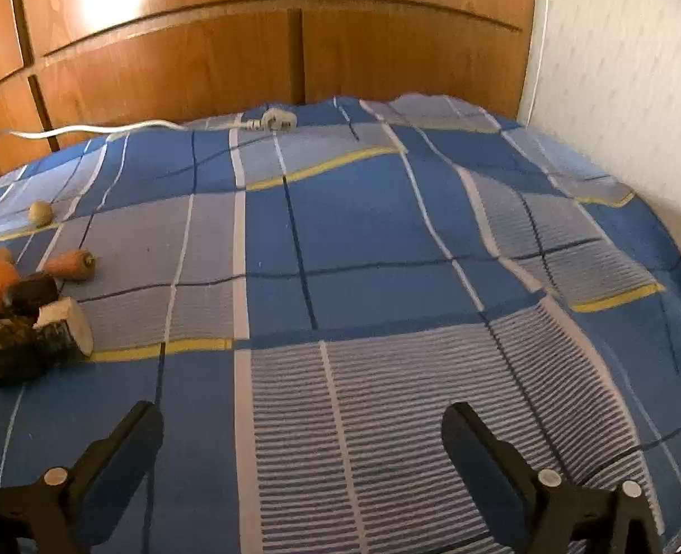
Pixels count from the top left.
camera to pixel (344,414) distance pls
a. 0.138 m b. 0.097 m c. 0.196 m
a. 0.138 m
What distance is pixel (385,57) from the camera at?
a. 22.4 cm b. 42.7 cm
b. 42.7 cm
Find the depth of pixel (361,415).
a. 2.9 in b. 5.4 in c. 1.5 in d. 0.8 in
b. 5.4 in
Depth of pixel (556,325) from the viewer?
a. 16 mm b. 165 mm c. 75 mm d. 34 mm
b. 165 mm
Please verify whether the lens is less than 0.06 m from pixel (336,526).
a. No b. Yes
a. No
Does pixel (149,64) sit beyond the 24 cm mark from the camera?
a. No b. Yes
b. Yes
